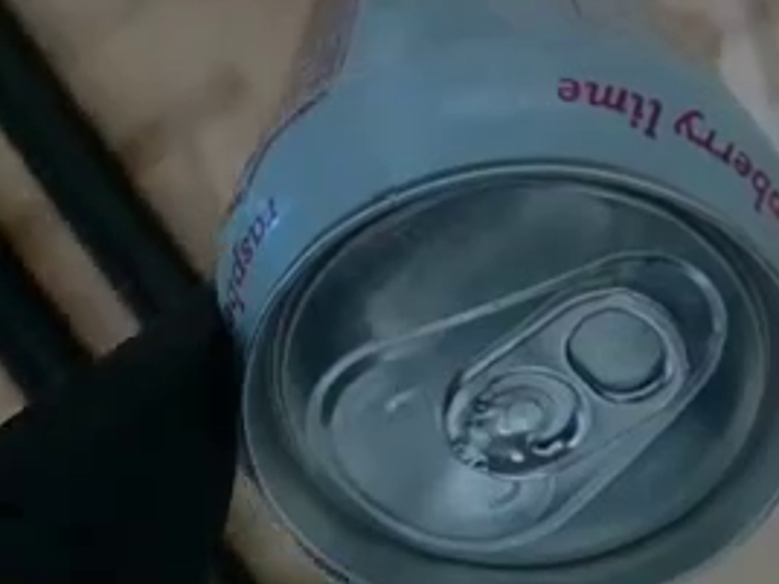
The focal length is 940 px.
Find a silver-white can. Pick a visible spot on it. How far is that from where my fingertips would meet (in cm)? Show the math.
Where the fingertips would meet: pixel (488, 338), depth ≈ 11.0 cm
Silver-white can: pixel (527, 323), depth ≈ 8.4 cm
Ahead = object depth - fingertip depth = 8.4 - 11.0 = -2.6 cm
Right of the fingertips ≈ 0.1 cm
Down from the fingertips ≈ -0.6 cm
Total distance = √(ahead² + right² + down²) = √((-2.6)² + 0.1² + (-0.6)²) = 2.7 cm
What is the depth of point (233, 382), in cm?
9.3
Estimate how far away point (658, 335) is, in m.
0.085
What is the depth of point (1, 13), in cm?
32.9
